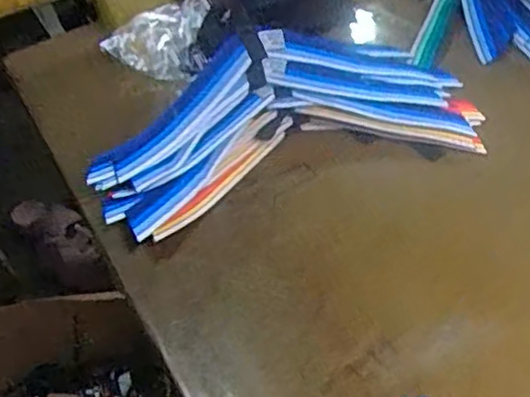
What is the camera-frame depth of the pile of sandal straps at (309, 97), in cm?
59.9
